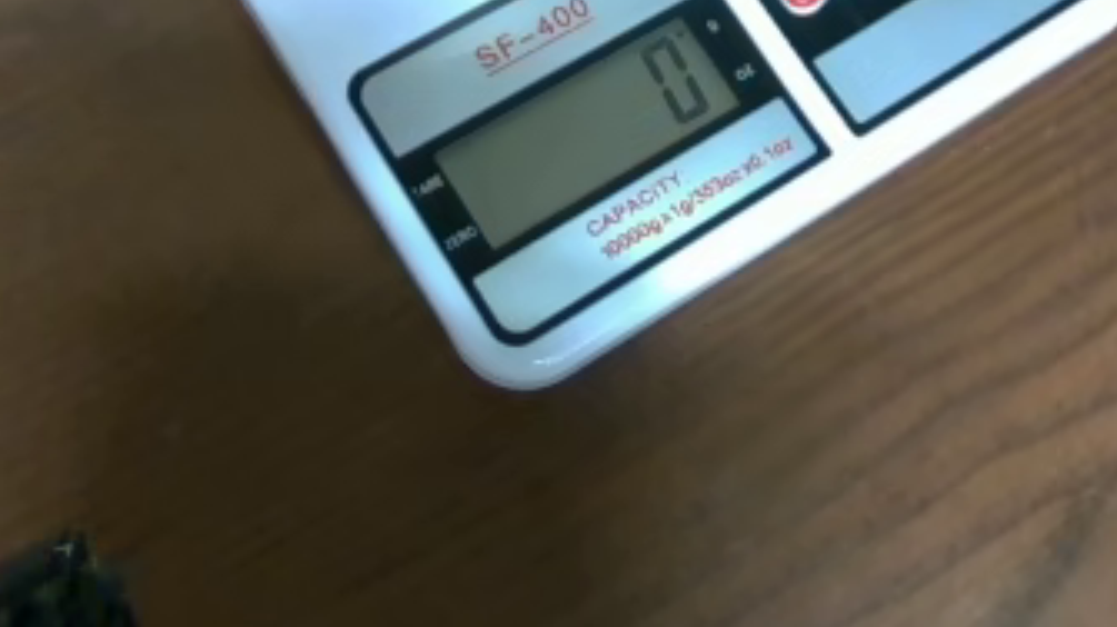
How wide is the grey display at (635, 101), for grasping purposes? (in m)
My estimate is 0.020 m.
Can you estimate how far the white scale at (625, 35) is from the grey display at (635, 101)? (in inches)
Approximately 0.5 in.
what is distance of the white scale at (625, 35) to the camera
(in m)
I'd say 0.195 m.
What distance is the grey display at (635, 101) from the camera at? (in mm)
192 mm from the camera.
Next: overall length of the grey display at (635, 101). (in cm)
Approximately 5.1 cm.
